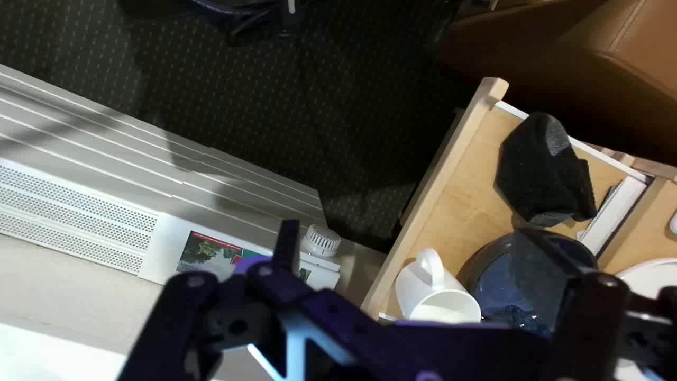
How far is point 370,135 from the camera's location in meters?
1.249

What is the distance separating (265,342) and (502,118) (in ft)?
1.595

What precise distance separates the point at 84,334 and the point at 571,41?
746 millimetres

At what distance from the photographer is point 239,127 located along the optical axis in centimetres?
119.1

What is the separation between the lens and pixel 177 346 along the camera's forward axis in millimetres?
83

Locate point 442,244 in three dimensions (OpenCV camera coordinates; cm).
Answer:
(15.0, 7.4, 56.0)

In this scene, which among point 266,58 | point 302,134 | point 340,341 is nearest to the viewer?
point 340,341

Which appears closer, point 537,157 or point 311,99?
point 537,157

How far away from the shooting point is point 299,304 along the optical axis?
92mm

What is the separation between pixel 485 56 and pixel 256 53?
2.064 ft

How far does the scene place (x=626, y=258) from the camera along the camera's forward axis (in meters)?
0.575

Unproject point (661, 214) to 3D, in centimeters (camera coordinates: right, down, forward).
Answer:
(46.4, 3.1, 55.7)

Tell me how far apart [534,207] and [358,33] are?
811 mm

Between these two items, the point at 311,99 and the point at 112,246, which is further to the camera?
the point at 311,99

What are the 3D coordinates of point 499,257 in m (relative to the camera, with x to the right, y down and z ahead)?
(0.218, 0.087, 0.526)

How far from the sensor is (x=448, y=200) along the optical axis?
1.773 feet

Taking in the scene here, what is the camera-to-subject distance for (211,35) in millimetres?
1092

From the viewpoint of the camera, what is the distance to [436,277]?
1.618 ft

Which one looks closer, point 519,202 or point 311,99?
point 519,202

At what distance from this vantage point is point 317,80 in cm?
116.9

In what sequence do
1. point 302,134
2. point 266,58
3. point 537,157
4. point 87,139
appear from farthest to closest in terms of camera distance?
point 302,134, point 266,58, point 87,139, point 537,157

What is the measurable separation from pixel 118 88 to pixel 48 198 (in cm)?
67.4

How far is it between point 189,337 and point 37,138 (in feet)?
2.423
